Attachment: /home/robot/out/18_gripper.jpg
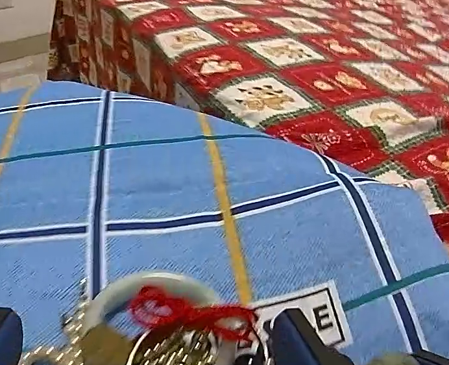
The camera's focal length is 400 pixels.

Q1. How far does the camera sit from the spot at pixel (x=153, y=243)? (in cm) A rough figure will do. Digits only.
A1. 22

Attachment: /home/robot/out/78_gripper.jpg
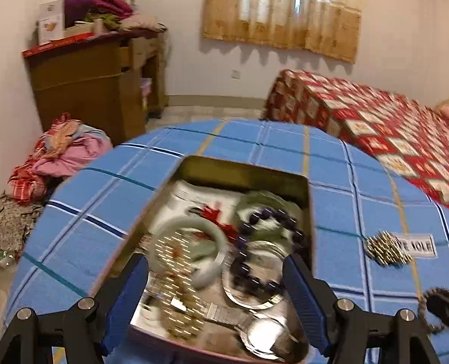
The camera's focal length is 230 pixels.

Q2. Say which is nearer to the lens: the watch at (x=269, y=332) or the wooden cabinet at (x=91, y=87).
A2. watch

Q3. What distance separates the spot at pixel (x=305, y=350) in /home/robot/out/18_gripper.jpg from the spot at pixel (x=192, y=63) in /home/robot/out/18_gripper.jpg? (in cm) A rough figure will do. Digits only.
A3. 43

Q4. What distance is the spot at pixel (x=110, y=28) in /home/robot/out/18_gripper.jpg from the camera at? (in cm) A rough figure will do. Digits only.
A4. 73

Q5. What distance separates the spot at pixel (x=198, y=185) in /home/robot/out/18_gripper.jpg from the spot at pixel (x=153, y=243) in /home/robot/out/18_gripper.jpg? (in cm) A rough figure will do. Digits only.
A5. 5

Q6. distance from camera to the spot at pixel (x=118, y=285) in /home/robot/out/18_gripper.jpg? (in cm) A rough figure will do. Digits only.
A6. 19

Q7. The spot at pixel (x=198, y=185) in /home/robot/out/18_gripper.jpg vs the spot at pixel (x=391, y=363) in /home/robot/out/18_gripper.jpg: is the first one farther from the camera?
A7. Yes.

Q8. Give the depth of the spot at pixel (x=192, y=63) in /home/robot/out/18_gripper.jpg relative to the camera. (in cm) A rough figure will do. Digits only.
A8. 48

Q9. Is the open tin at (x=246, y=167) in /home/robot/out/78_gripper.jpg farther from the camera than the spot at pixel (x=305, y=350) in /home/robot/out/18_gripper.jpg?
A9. Yes.

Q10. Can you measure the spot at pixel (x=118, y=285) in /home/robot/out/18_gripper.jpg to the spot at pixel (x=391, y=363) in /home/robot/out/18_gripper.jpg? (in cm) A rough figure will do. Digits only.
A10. 13

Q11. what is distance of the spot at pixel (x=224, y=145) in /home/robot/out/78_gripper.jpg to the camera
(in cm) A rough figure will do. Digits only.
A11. 36

